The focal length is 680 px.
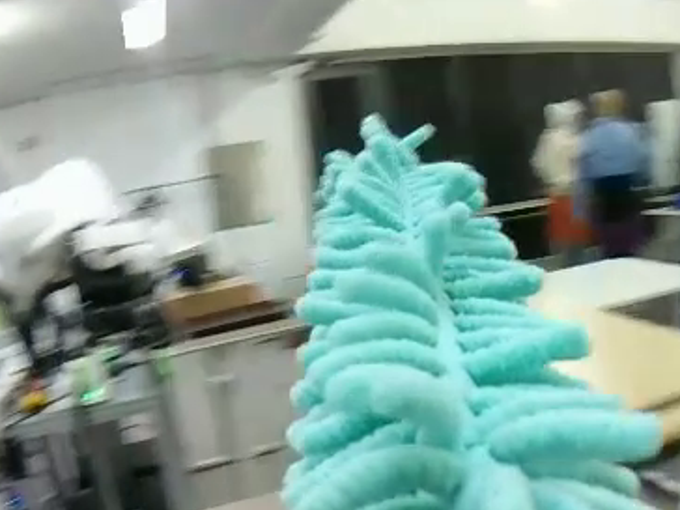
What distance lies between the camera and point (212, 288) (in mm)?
2637

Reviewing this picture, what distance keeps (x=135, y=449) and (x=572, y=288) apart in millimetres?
2161

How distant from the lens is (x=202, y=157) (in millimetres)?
6827

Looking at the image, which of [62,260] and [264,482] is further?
[264,482]

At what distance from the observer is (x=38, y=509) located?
221.3cm

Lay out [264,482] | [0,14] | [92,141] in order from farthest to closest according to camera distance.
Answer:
[92,141] → [0,14] → [264,482]

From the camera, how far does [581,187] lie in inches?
186.27

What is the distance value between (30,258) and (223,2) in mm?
4043

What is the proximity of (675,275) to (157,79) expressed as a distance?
5657 mm

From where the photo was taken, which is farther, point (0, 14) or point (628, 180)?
point (628, 180)

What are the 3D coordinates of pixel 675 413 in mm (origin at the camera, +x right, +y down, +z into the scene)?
(188, 89, 339)

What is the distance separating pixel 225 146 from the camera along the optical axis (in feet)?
22.745

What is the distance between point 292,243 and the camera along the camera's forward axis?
23.689 ft

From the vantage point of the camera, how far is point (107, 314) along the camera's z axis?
0.772 meters

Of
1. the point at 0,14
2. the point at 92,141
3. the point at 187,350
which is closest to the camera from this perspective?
the point at 187,350

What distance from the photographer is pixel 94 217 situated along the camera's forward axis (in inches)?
31.27

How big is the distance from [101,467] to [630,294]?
199.7cm

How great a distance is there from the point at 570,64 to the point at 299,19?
360.9 cm

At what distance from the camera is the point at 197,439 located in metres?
3.605

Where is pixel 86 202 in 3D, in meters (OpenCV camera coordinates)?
(-0.326, -0.069, 0.824)

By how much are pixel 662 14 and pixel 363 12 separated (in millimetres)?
3315

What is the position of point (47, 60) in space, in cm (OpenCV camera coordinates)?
(-229.2, -150.7, 476.5)

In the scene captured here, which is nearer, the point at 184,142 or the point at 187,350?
the point at 187,350
